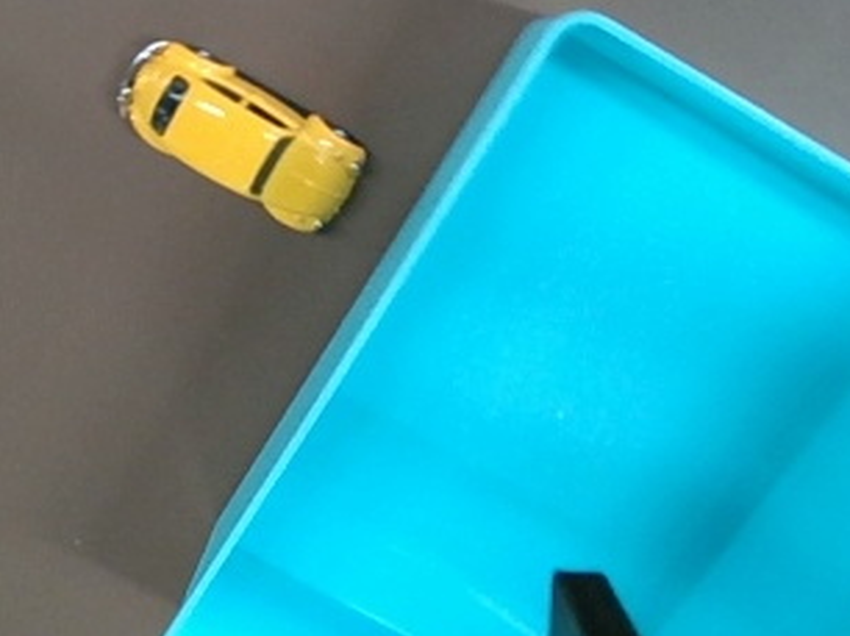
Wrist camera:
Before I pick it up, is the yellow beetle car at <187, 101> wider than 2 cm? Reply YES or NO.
YES

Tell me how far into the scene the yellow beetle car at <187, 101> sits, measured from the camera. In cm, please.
45.2

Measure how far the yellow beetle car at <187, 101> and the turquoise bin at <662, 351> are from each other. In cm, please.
24.5

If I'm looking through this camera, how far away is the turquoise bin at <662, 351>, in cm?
49.6

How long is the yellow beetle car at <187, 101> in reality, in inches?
4.3

